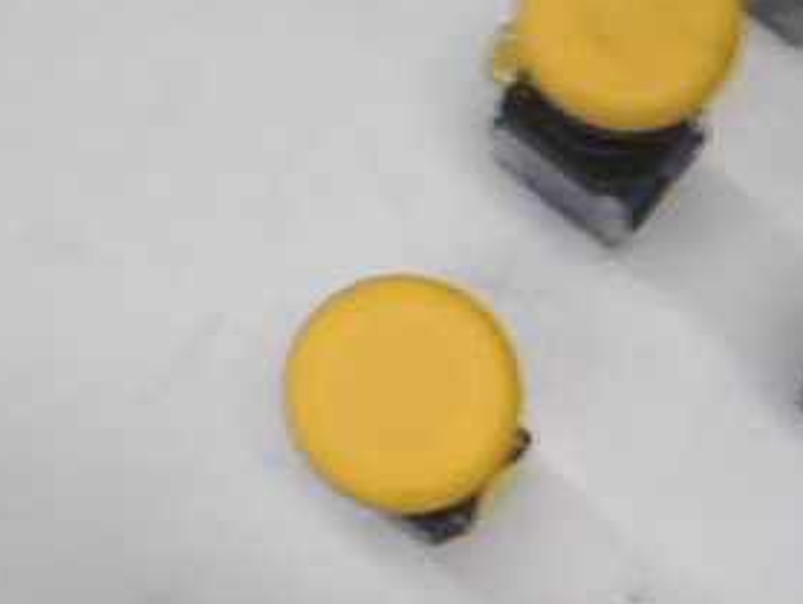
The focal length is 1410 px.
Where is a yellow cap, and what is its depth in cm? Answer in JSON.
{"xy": [400, 382], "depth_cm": 22.3}
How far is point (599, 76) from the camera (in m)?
0.232
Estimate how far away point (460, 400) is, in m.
0.223
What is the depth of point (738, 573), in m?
0.292
